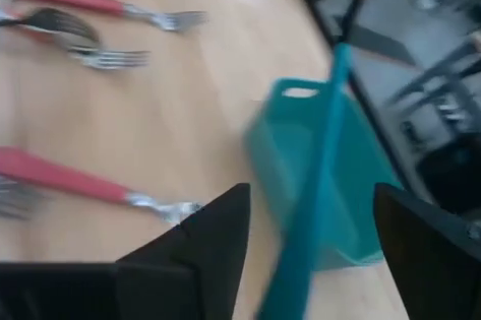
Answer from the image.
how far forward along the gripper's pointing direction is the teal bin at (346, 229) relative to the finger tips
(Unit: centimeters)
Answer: Something like 23.4 cm.
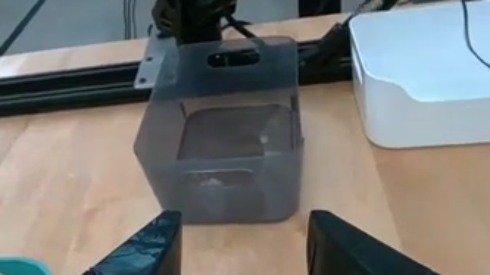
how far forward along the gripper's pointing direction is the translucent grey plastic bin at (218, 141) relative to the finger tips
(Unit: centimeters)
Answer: Something like 39.3 cm.
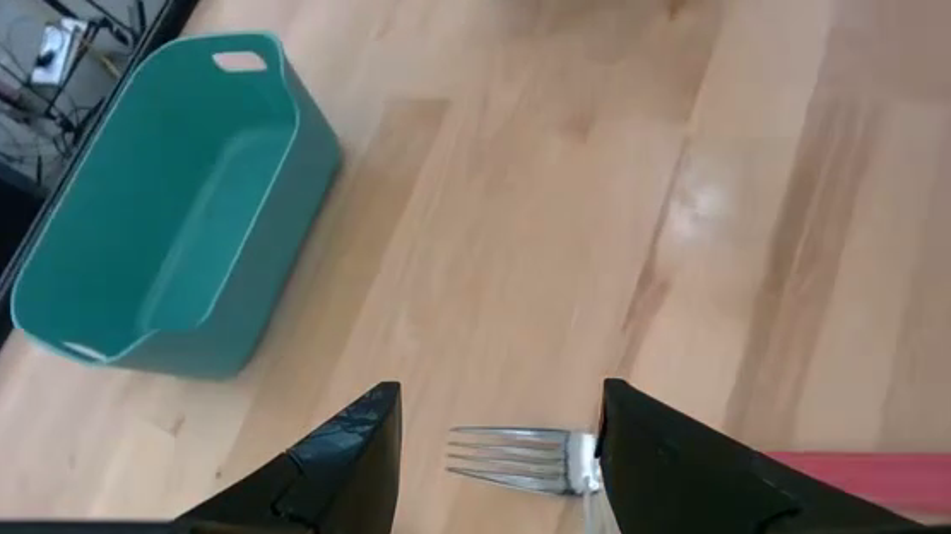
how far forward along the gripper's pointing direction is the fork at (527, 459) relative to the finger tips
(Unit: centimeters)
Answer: Something like 10.4 cm.
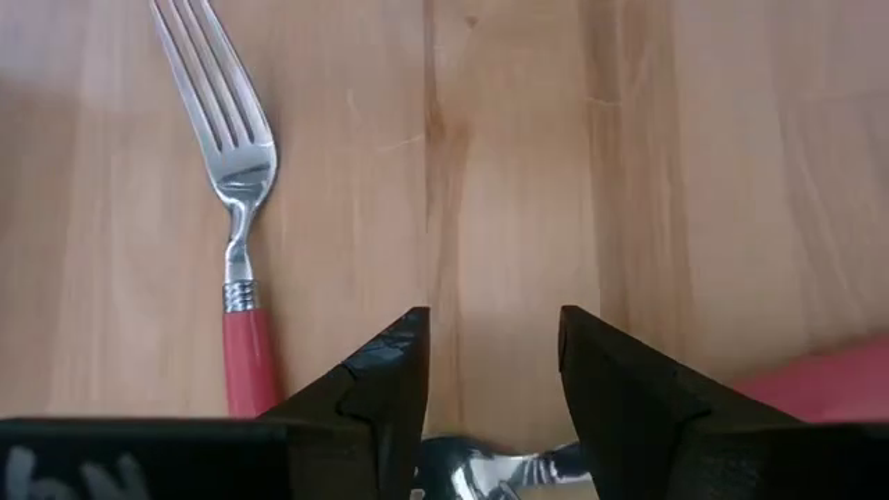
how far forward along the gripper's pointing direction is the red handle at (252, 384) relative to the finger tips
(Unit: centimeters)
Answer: Something like 1.7 cm.
